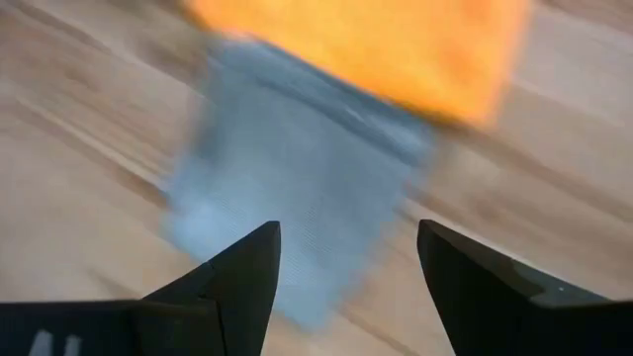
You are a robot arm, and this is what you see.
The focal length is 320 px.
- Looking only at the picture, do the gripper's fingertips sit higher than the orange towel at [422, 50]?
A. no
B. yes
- A. no
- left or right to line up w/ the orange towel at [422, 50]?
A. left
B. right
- B. right
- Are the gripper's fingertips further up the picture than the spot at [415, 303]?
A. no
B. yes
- B. yes
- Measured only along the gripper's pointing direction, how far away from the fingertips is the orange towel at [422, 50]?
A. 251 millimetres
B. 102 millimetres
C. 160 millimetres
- B. 102 millimetres
